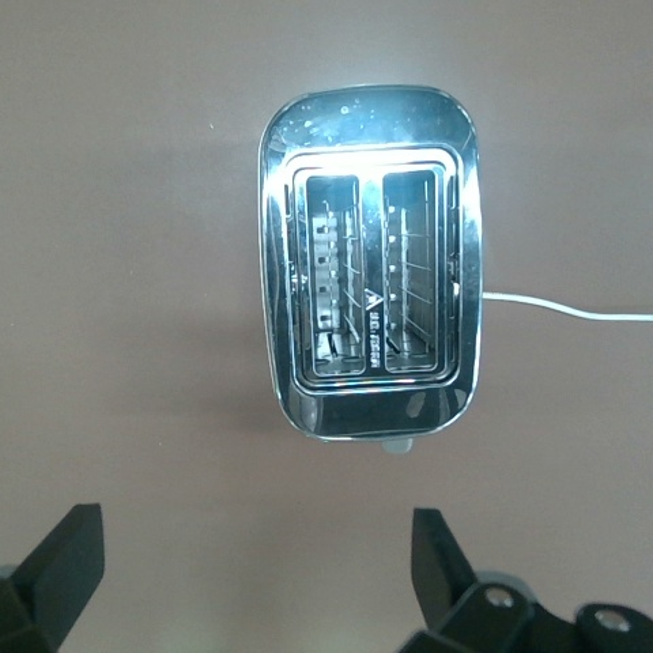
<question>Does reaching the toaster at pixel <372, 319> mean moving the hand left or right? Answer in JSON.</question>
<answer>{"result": "right"}</answer>
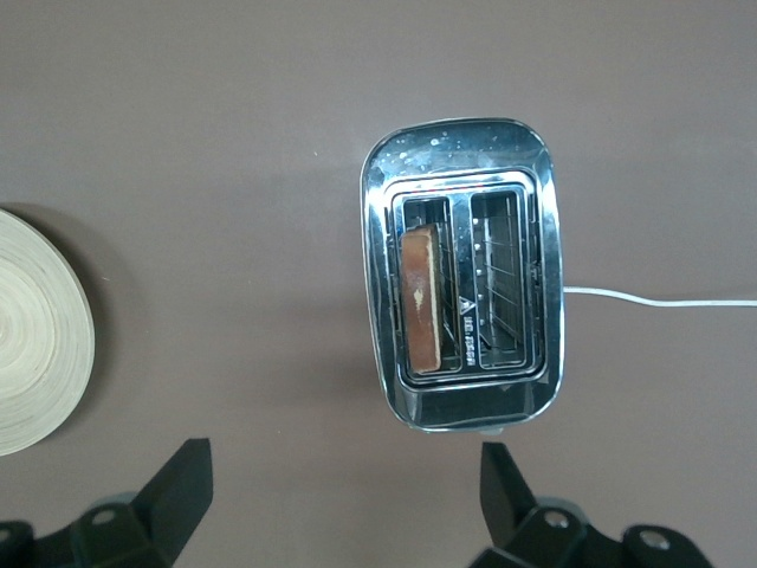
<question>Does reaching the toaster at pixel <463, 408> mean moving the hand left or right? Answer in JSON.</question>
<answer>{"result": "right"}</answer>
